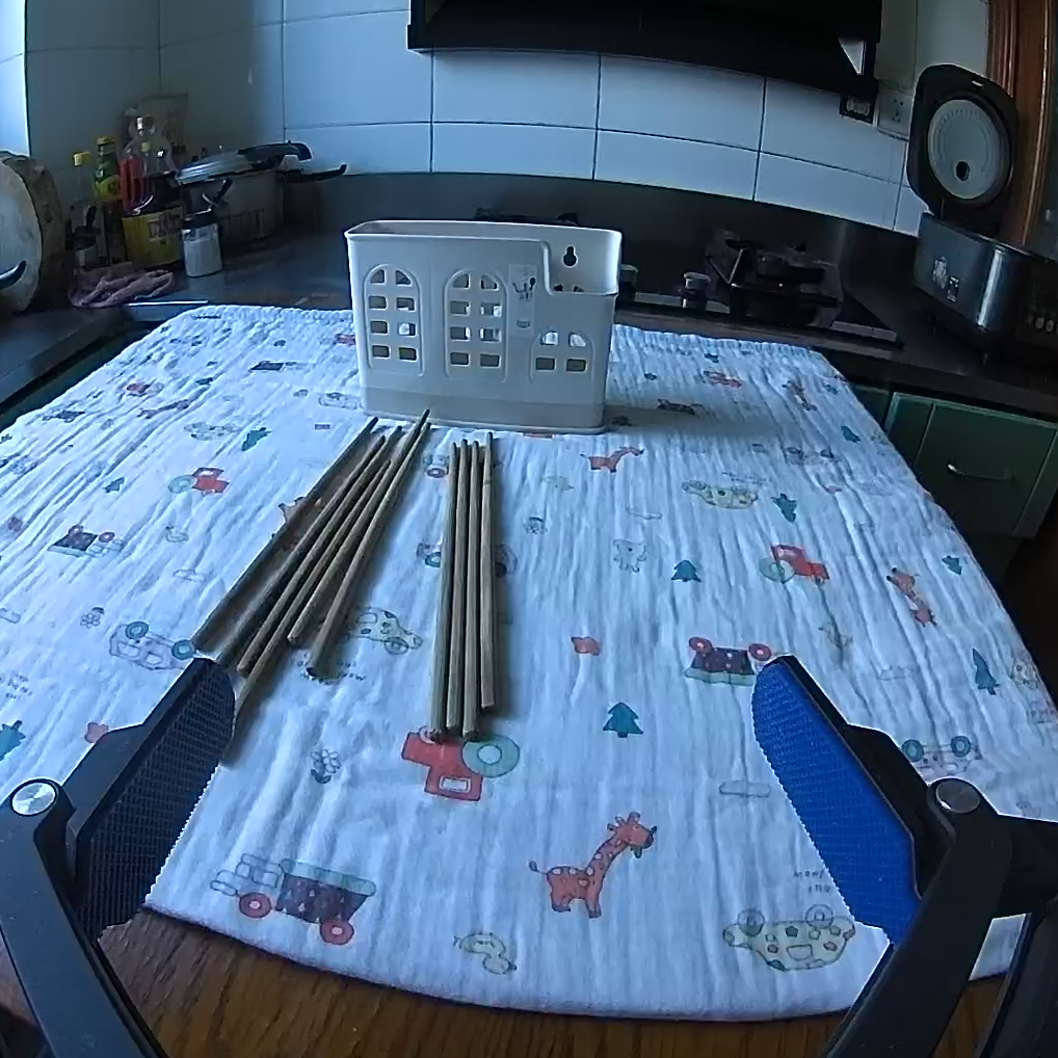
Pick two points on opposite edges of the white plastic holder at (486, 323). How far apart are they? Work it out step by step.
Real span ≈ 18.6 cm
Edge pixels: (355, 319), (610, 331)
Span in pixels = √((610 - 355)² + (331 - 319)²) = 255 px
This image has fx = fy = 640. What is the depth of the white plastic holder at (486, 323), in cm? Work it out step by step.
Distance = focal length × real span / span in pixels = 640 × 18.6 / 255 = 46.7 cm
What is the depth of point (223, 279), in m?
0.933
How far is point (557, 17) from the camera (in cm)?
94.3
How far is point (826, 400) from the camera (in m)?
0.549
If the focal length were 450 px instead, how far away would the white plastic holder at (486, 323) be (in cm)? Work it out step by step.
Distance = focal length × real span / span in pixels = 450 × 18.6 / 255 = 32.8 cm
